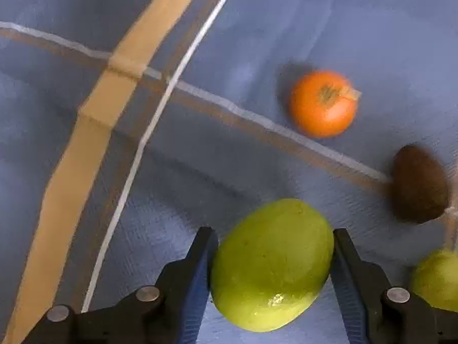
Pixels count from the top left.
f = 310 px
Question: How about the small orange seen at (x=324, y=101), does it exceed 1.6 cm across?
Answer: yes

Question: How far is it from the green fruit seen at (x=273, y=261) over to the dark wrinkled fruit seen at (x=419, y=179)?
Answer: 9.3 cm

